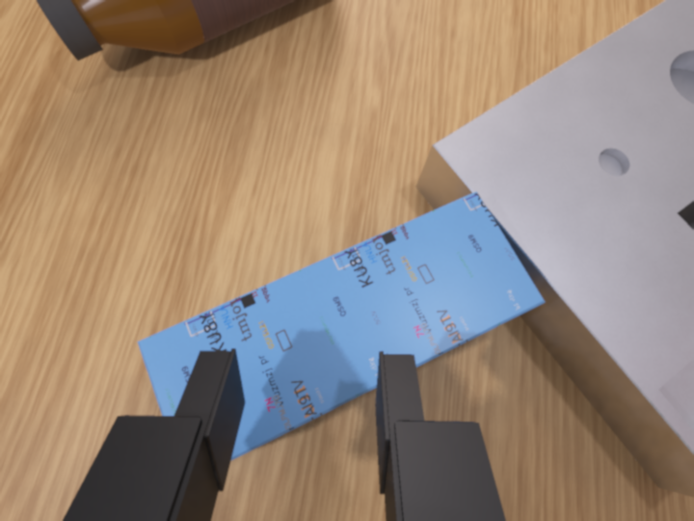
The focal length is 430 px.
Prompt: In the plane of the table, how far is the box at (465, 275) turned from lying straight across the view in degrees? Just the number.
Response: 26

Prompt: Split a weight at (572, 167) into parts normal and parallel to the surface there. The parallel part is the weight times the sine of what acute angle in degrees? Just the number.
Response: 0

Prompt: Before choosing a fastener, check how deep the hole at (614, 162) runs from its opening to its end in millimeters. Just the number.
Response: 5

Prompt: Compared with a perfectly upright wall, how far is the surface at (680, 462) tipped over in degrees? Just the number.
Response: 0

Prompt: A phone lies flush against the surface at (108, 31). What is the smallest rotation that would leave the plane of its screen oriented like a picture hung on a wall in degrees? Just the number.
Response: 4

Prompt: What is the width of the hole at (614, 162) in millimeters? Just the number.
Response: 13

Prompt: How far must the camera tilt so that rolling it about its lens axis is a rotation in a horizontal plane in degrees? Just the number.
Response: 17

